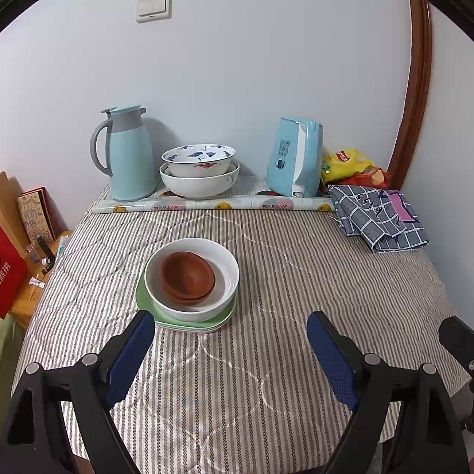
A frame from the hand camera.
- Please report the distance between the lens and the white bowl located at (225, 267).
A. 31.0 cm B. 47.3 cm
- A
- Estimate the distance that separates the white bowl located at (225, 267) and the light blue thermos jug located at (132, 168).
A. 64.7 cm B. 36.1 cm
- B
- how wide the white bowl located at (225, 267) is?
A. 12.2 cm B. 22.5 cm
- A
